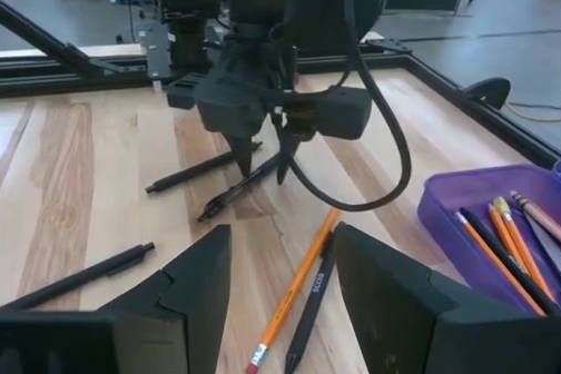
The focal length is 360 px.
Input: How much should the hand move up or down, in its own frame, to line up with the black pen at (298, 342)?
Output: down 13.4 centimetres
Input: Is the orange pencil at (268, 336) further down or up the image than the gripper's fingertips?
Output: down
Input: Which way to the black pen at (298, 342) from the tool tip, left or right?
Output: right
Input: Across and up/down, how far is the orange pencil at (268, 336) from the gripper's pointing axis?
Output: right 0.2 centimetres; down 13.2 centimetres
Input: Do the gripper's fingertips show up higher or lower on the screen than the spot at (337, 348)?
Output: higher
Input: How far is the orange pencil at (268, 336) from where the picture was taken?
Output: about 24.5 centimetres
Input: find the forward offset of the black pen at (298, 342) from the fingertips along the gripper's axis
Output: about 9.3 centimetres
